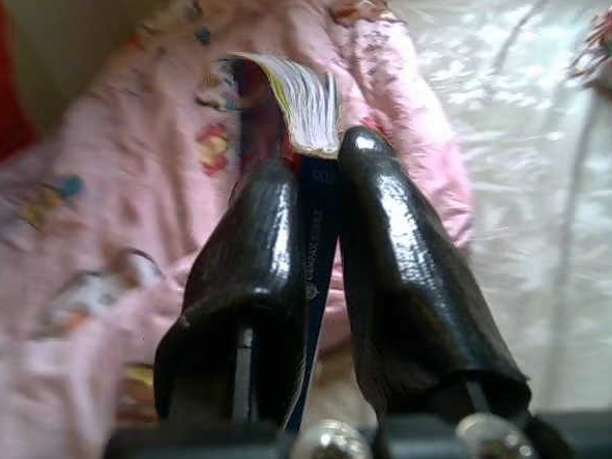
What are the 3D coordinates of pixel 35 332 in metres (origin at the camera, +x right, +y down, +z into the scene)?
(-0.312, 0.118, 0.477)

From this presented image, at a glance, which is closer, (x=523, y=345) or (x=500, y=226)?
(x=523, y=345)

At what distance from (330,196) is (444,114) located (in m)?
0.66

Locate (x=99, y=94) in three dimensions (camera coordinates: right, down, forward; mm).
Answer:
(-404, -263, 797)

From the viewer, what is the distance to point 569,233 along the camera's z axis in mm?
500

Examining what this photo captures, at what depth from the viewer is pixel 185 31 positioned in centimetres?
95.6

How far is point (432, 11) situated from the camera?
942 mm

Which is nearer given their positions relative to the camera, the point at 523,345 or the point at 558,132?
the point at 523,345

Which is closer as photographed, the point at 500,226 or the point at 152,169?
the point at 500,226

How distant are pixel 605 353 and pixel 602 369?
1.8cm

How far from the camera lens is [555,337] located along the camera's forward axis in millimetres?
420

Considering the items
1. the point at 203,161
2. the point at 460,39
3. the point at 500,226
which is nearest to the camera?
the point at 500,226

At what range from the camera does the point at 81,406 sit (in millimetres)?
360

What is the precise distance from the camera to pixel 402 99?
63.8 cm

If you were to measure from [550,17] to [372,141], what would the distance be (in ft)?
3.32

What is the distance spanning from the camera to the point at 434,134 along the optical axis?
59.2 cm

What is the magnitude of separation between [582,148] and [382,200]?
26.04 inches

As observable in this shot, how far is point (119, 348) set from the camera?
0.39 meters

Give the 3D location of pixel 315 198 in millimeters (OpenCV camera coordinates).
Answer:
(2, -6, 87)

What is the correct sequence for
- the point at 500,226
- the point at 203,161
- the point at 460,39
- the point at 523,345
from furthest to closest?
the point at 460,39 > the point at 203,161 > the point at 500,226 > the point at 523,345

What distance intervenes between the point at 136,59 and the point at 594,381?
992 millimetres

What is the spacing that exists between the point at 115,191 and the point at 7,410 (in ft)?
1.14

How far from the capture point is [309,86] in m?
0.11
